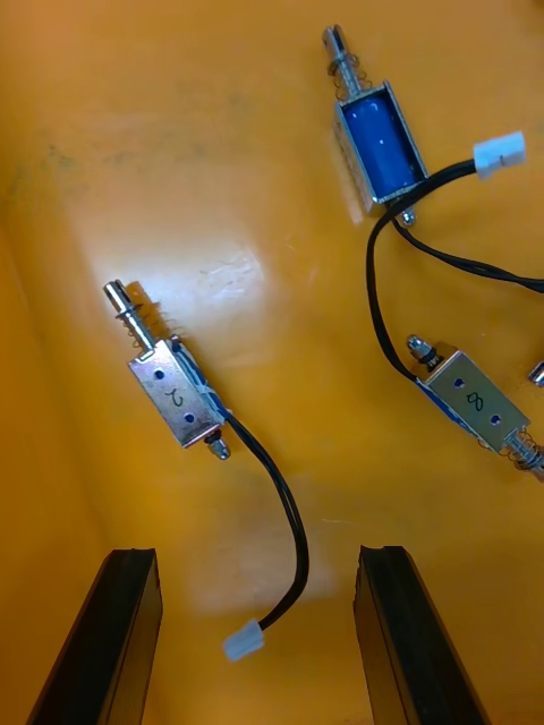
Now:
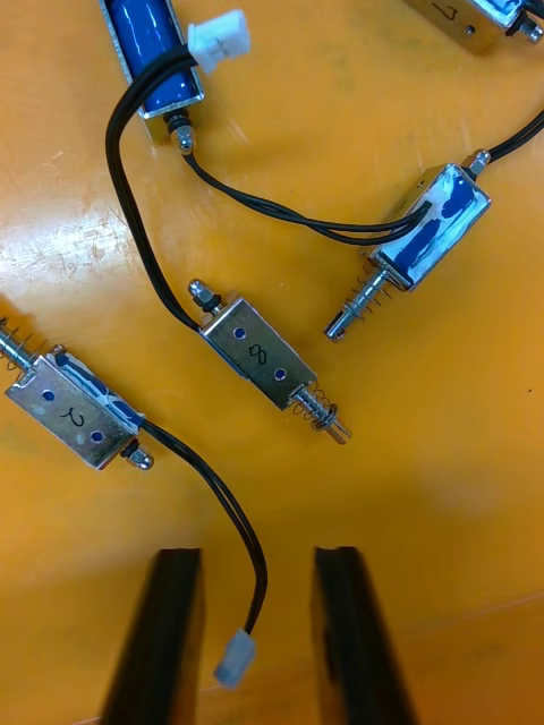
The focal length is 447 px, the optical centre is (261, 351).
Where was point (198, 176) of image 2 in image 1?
[410, 243]
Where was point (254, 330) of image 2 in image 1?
[472, 380]
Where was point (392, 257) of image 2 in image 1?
out of view
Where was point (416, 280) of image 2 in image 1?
out of view
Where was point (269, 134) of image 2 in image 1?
[471, 201]
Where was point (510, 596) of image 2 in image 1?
out of view
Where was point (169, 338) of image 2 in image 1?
[380, 385]
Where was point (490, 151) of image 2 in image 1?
out of view
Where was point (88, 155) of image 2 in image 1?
[313, 232]
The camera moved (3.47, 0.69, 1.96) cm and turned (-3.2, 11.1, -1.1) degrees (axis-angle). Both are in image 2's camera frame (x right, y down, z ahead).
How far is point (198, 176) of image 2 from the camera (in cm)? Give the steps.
In image 1: (410, 243)
Lens distortion: small
Corrected for the turn = (410, 243) rotated by (3.2, -11.1, 1.1) degrees = (322, 224)
Shift in x = 322 − 198 = 124 px
Pixels from centre = 322 − 261 = 61 px
Depth = (focal length × move right − pixels from centre × move ahead) / shift = (447 × 3.47 − 61 × 1.96) / 124 = (1551.09 − 119.56) / 124 = 1431.53 / 124 = 11.5 cm
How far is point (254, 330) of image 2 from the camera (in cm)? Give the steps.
In image 1: (472, 380)
Lens distortion: small
Corrected for the turn = (472, 380) rotated by (3.2, -11.1, 1.1) degrees = (373, 357)
Shift in x = 373 − 254 = 119 px
Pixels from centre = 373 − 261 = 112 px
Depth = (focal length × move right − pixels from centre × move ahead) / shift = (447 × 3.47 − 112 × 1.96) / 119 = (1551.09 − 219.52) / 119 = 1331.57 / 119 = 11.2 cm
